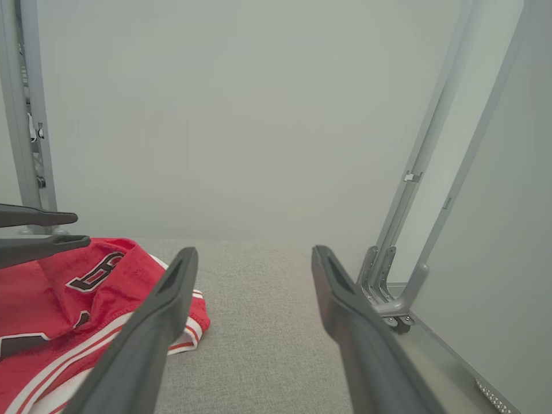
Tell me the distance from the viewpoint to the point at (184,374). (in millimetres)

Roughly 241 millimetres from the viewpoint.

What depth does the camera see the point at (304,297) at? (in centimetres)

Its depth is about 40.5 centimetres.

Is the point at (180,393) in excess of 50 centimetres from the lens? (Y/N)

N.

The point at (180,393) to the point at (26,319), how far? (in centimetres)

Somewhere around 14.4 centimetres.

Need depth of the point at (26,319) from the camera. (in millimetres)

209 millimetres or so.

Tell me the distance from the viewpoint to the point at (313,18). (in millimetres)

About 686 millimetres from the camera.

